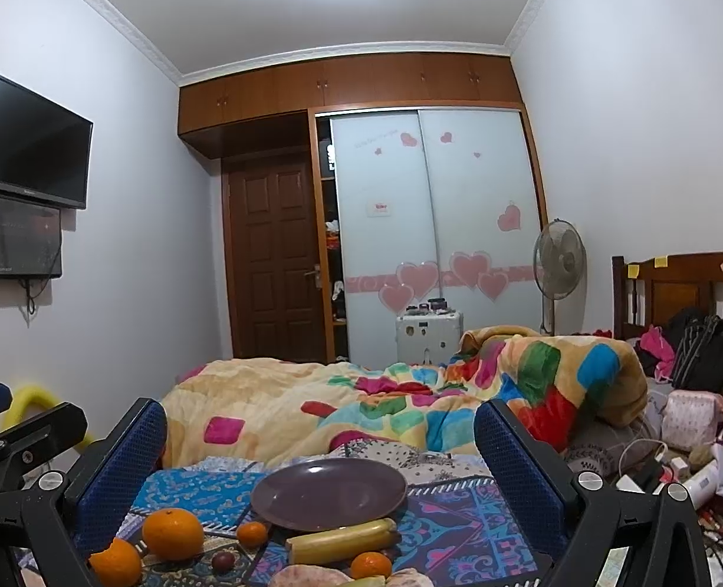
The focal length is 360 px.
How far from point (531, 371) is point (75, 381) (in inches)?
66.61

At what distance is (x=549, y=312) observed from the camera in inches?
80.29

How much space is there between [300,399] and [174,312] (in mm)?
1678

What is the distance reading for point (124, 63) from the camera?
1.506m

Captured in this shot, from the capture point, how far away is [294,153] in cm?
286.4

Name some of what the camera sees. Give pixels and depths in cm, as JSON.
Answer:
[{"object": "empty purple plate", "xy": [329, 492], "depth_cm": 42.7}]

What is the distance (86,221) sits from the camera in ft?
4.378

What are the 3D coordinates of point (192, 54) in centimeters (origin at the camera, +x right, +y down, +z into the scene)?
(-113.4, -171.6, 197.2)

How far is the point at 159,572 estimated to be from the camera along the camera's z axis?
0.240 metres

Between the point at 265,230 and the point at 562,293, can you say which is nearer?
the point at 562,293

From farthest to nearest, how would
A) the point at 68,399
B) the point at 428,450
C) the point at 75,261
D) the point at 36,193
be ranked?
the point at 75,261 > the point at 68,399 > the point at 36,193 > the point at 428,450

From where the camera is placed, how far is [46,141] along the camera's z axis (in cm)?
94.2

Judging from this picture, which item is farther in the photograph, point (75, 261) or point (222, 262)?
point (222, 262)

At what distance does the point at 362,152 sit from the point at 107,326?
185.4 cm

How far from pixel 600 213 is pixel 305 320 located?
223.1cm

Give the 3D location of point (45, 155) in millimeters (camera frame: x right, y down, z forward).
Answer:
(-1213, -562, 948)

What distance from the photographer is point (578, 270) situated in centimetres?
175.9

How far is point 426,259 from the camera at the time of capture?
2.294m
